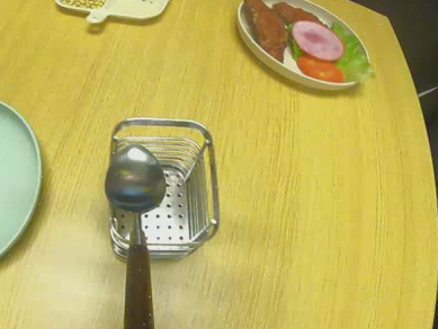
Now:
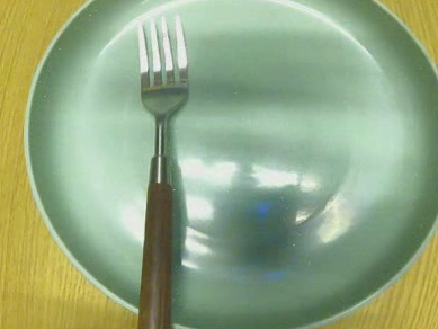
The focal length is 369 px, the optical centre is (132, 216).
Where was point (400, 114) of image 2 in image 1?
[29, 186]
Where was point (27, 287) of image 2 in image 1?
out of view
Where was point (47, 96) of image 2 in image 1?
out of view
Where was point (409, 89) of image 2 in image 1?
[38, 172]
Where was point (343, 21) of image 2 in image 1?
[21, 135]
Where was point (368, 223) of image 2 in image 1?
out of view
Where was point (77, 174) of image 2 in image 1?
out of view
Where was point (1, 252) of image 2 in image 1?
out of view
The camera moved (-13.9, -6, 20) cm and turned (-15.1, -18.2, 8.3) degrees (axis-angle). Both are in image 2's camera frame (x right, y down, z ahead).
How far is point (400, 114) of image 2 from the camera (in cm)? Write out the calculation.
Same point in image 1: (29, 186)
Lens distortion: too large to triangulate
Depth by eye ≈ 14.9 cm
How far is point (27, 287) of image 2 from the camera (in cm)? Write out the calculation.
Same point in image 1: out of view, so can't triangulate
Depth by eye ≈ 22.2 cm
